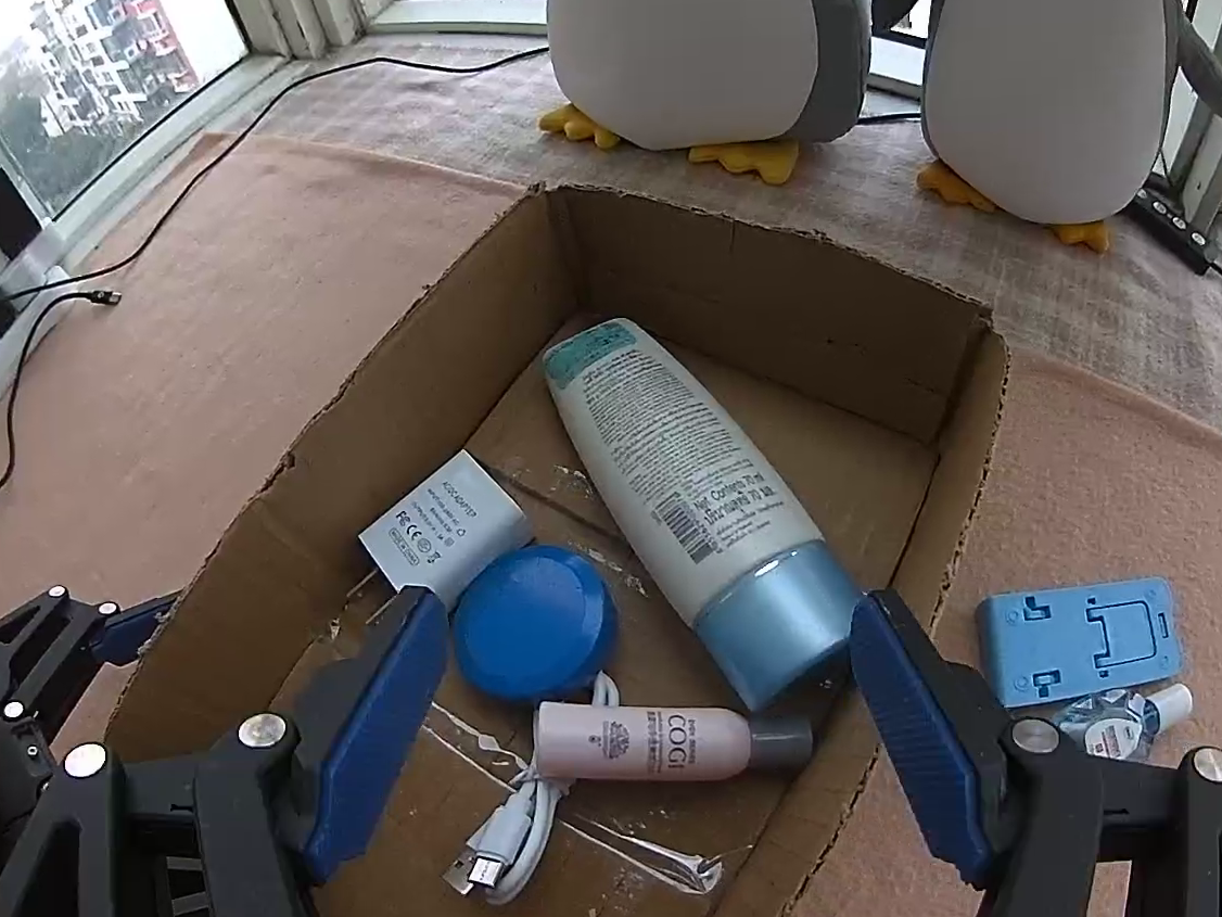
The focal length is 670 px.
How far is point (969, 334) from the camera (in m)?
0.176
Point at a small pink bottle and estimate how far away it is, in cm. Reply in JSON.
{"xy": [645, 741], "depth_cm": 15.1}
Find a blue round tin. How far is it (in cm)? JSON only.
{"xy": [535, 621], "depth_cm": 18.0}
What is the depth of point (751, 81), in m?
0.285
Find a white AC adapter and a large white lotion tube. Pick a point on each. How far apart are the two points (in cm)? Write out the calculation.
White AC adapter: pixel (442, 524), depth: about 19.6 cm
Large white lotion tube: pixel (676, 493), depth: about 18.3 cm
Difference in the image plane: about 7.2 cm
Depth difference = 19.6 - 18.3 = 1.3 cm
Distance = sqrt(difference in the image plane^2 + depth difference^2) = sqrt(7.2^2 + 1.3^2) = 7.3 cm
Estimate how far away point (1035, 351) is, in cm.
24.0
